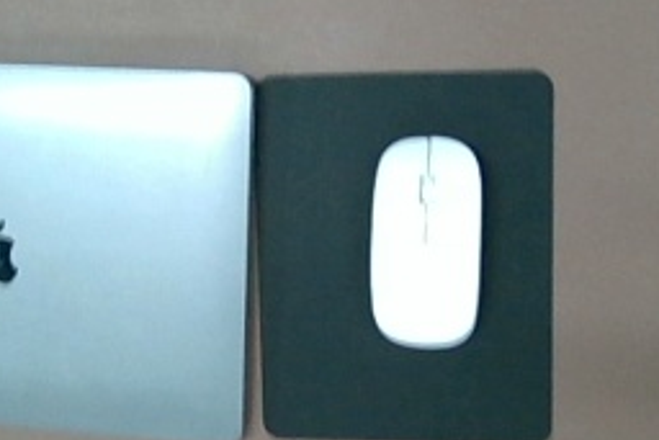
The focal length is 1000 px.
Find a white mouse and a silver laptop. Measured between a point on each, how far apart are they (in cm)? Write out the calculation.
White mouse: at (428, 183), depth: about 53.2 cm
Silver laptop: at (1, 243), depth: about 57.2 cm
Offset in the image plane: about 24.5 cm
Depth offset = 57.2 - 53.2 = 4.0 cm
Distance = sqrt(offset in the image plane^2 + depth offset^2) = sqrt(24.5^2 + 4.0^2) = 24.8 cm
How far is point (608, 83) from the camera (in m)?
0.530
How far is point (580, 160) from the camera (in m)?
0.536
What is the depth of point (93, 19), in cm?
56.0
